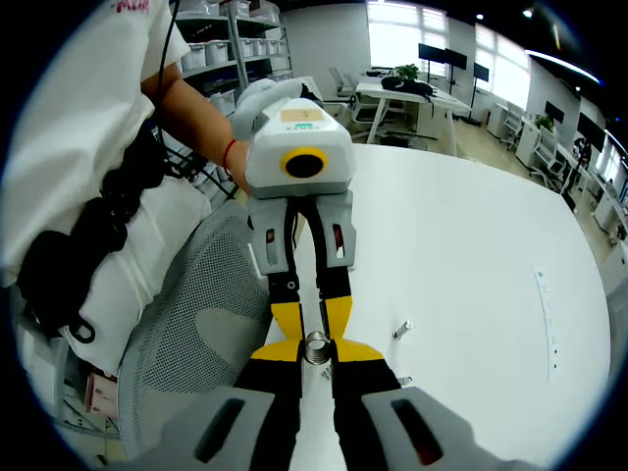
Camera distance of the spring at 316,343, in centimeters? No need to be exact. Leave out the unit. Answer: 12
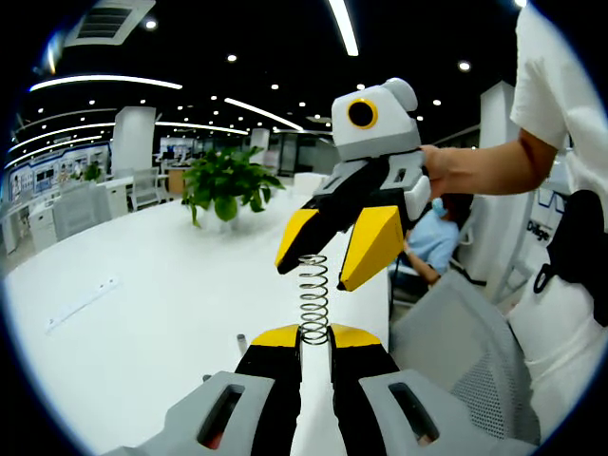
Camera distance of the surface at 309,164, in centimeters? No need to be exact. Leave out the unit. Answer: 569
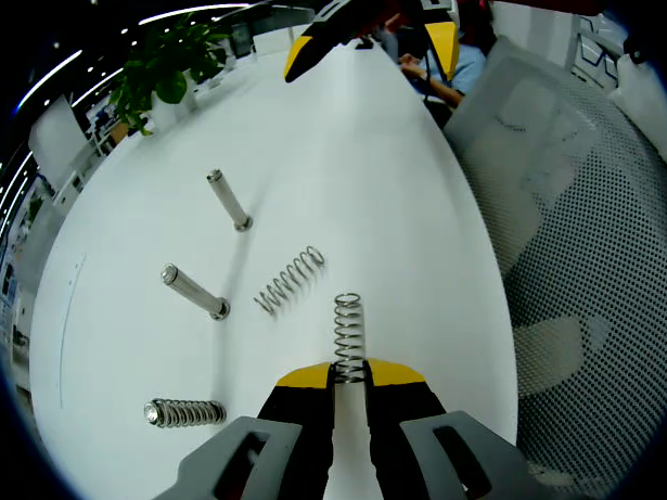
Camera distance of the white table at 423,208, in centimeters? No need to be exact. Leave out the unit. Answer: 18
